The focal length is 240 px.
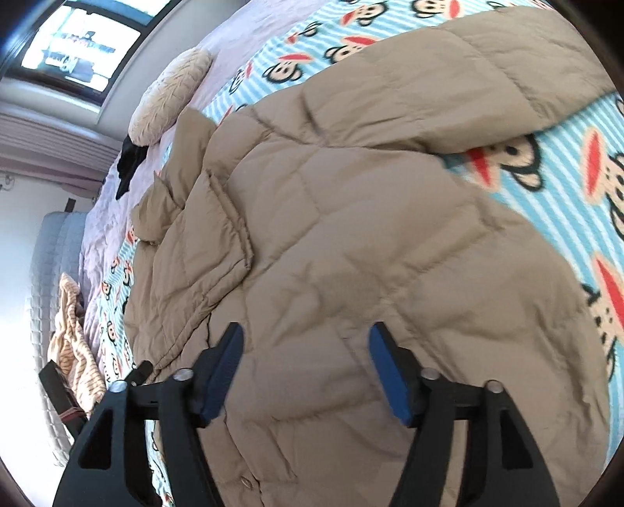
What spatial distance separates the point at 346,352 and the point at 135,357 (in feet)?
1.393

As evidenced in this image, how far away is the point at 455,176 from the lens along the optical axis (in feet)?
0.383

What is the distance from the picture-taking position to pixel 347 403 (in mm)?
123

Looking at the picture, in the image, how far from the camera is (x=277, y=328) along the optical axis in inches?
6.62

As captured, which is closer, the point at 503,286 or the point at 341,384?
the point at 503,286

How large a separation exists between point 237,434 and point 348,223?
0.193m

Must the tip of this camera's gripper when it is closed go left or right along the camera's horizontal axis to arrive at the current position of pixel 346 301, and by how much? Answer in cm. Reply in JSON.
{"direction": "right", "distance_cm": 2.3}

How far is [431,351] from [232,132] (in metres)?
0.279

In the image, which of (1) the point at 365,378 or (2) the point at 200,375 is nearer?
(2) the point at 200,375

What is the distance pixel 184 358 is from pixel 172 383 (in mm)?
222

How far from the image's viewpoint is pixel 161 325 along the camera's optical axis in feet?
0.921

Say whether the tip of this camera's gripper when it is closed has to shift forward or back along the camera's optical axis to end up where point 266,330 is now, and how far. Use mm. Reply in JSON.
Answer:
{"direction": "forward", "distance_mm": 45}

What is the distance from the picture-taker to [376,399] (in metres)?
0.115

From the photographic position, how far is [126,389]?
2.39 inches

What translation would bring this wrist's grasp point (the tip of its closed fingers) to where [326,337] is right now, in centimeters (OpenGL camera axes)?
(1.2, -0.8, -1.5)

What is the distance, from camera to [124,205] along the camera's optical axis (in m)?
0.652

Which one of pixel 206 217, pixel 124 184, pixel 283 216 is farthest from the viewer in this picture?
pixel 124 184

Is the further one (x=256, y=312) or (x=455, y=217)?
(x=256, y=312)

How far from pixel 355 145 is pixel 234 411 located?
9.19 inches

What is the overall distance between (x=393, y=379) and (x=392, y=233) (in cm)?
8.1

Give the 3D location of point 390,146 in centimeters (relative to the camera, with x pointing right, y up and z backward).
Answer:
(5.7, 8.1, -14.0)

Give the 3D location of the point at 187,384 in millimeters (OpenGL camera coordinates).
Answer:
(-41, -41, -68)

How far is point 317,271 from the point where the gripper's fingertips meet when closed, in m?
0.042

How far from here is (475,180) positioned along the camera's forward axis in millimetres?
128

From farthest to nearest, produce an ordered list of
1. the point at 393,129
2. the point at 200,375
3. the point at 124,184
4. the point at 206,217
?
the point at 124,184, the point at 206,217, the point at 393,129, the point at 200,375

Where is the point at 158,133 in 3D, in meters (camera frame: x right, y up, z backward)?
(-0.425, 0.382, -0.516)

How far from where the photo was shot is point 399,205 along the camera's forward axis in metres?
0.129
